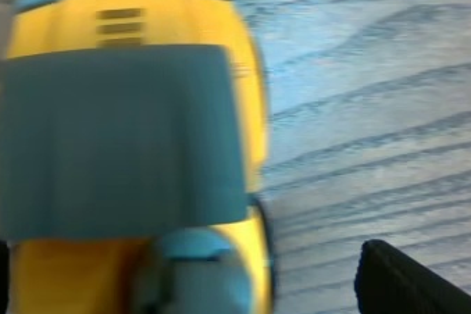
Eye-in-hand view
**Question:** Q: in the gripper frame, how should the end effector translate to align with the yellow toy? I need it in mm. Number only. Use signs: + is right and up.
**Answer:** (-7, +37)

